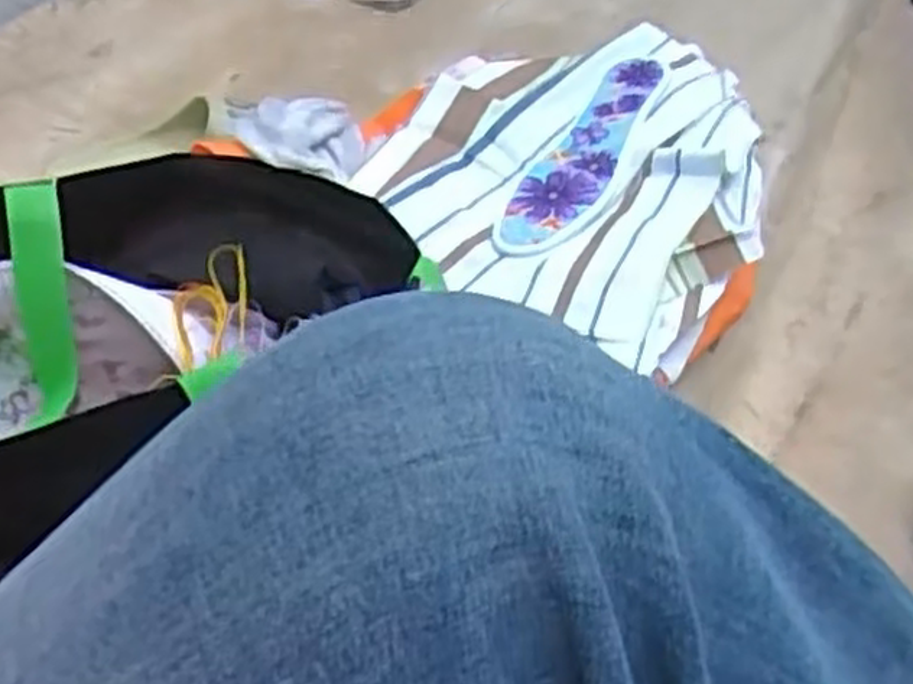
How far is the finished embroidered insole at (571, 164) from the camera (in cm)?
80.3
